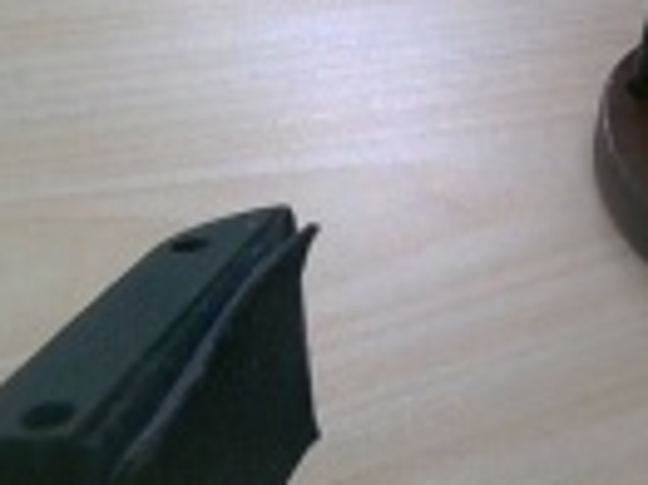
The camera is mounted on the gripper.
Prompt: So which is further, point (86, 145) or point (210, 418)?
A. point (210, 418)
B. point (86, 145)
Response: B. point (86, 145)

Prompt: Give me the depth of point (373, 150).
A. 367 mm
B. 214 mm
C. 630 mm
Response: B. 214 mm

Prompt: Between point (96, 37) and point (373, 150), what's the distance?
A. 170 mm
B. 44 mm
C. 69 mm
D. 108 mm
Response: C. 69 mm

